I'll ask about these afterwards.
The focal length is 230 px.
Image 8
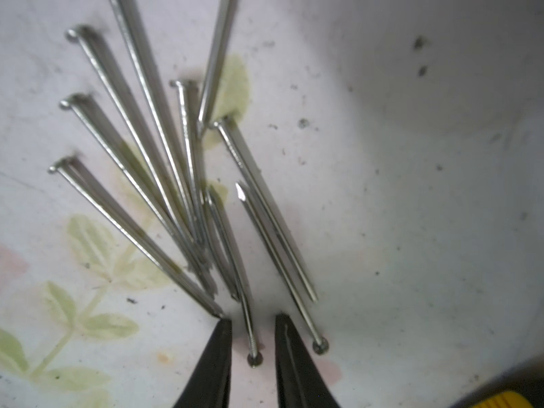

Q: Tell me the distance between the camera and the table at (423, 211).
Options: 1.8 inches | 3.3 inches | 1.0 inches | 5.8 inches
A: 3.3 inches
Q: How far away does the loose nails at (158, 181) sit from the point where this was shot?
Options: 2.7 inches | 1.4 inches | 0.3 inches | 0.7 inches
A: 2.7 inches
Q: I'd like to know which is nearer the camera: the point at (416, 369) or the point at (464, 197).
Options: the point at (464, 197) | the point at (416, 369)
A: the point at (464, 197)
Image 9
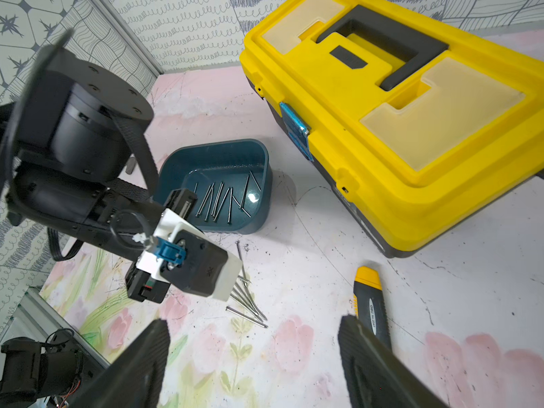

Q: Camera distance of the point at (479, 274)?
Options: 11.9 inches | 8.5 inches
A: 11.9 inches
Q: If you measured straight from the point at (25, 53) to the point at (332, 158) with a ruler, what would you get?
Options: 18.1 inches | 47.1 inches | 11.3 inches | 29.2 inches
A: 29.2 inches
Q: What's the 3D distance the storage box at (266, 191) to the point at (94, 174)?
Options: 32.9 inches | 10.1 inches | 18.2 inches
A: 10.1 inches
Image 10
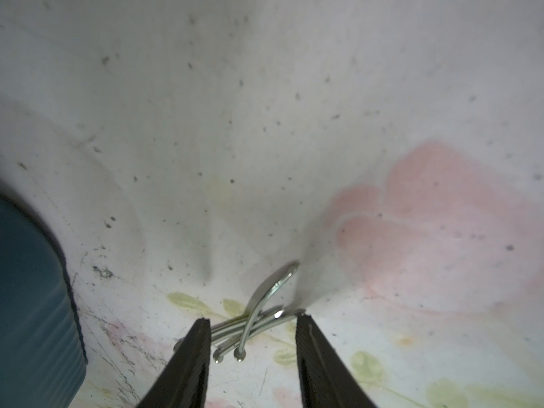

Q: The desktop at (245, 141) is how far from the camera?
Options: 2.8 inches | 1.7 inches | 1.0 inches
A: 2.8 inches
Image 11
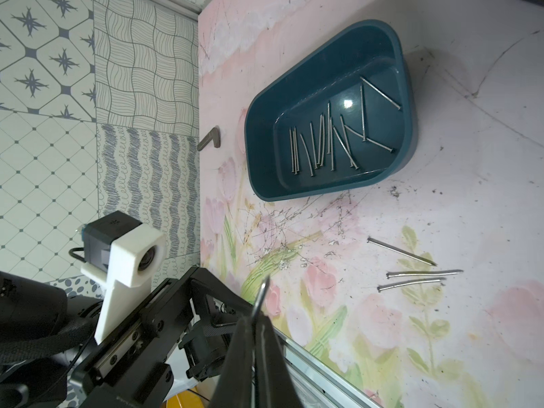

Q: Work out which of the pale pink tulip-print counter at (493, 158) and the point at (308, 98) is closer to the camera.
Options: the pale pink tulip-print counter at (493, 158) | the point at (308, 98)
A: the pale pink tulip-print counter at (493, 158)
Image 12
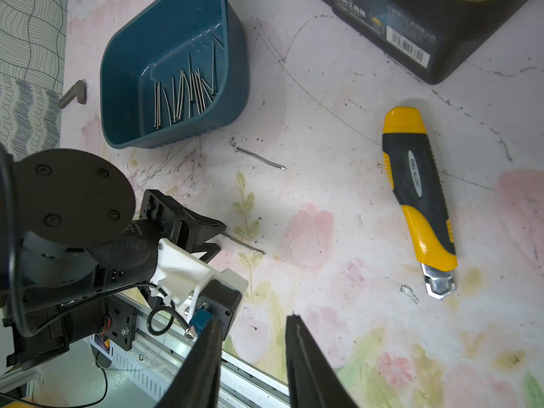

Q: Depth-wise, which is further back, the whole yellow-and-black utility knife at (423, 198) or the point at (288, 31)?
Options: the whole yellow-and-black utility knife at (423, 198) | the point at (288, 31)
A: the point at (288, 31)
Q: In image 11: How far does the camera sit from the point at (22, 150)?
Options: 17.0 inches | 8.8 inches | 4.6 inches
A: 17.0 inches
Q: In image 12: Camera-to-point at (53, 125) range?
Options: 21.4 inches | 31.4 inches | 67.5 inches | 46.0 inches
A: 21.4 inches
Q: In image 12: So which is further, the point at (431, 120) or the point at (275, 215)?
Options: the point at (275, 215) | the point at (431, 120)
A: the point at (275, 215)
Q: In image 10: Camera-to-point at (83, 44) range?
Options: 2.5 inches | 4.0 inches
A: 2.5 inches
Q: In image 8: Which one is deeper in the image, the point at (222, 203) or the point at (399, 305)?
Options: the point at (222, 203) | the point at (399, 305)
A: the point at (399, 305)
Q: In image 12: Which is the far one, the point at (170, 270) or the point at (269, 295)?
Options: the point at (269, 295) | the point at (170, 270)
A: the point at (269, 295)
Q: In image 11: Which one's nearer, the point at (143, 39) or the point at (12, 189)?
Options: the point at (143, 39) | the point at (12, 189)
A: the point at (12, 189)
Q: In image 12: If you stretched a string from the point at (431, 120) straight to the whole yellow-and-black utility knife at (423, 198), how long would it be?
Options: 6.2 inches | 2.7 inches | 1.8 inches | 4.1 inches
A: 2.7 inches
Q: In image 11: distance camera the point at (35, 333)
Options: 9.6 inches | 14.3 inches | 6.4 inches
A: 6.4 inches
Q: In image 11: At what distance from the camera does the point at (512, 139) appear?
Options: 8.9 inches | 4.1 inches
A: 8.9 inches
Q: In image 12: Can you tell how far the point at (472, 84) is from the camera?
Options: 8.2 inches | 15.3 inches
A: 8.2 inches
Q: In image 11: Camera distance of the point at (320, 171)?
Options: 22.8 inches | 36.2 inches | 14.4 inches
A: 14.4 inches
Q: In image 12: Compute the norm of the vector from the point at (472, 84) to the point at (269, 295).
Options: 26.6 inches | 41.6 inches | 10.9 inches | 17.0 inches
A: 10.9 inches
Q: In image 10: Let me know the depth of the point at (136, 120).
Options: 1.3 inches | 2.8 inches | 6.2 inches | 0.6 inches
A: 2.8 inches
